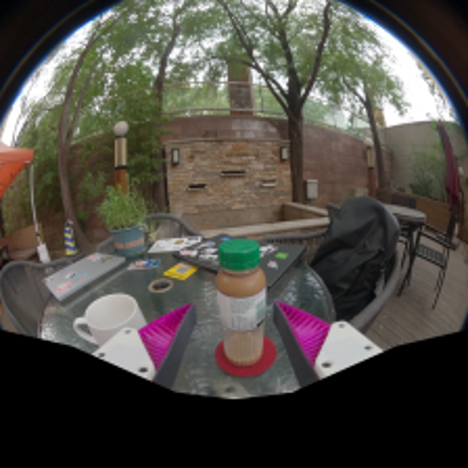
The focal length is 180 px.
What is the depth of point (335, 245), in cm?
55.3
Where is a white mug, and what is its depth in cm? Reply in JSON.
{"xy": [105, 316], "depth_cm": 21.9}
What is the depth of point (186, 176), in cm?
336.1
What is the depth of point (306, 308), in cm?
31.6
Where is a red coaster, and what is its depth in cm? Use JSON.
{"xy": [268, 356], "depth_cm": 21.6}
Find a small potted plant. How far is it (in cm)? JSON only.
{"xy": [124, 216], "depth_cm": 60.2}
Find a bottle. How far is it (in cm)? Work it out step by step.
Position in the image: (241, 285)
Edges: (218, 301), (264, 301)
Size in pixels = 264 - 218 = 46 px
Real size ≈ 4.7 cm
Distance = focal length · real size / size in pixels = 180 · 4.7 / 46 = 18.4 cm
